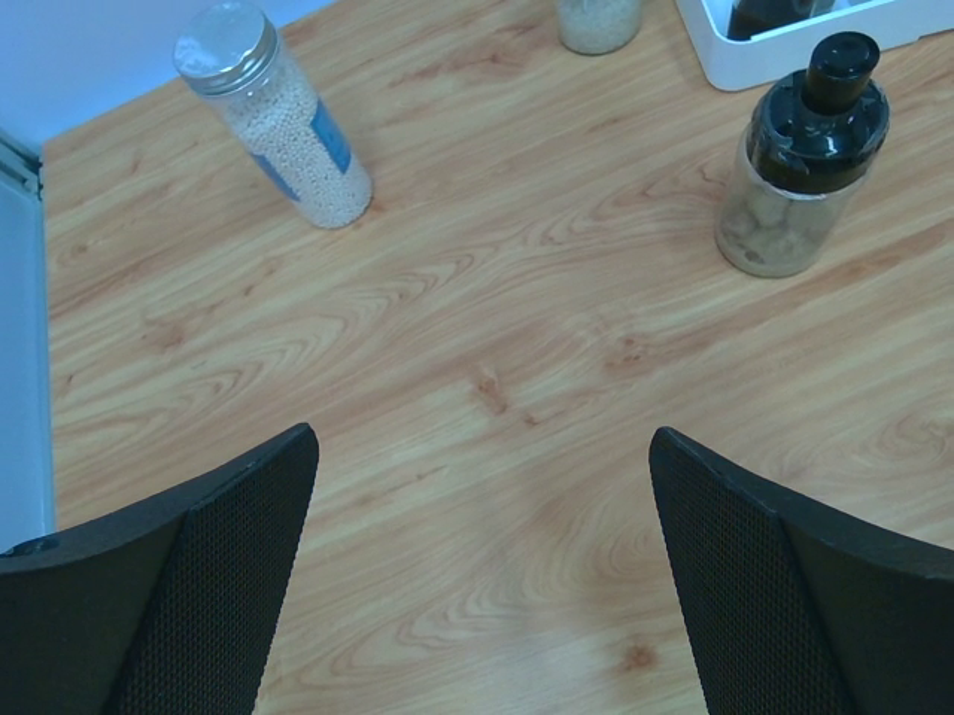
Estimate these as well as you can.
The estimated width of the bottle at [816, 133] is 0.059 m.
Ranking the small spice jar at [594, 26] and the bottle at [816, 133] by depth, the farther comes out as the small spice jar.
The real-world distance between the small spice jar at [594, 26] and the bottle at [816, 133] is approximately 0.231 m.
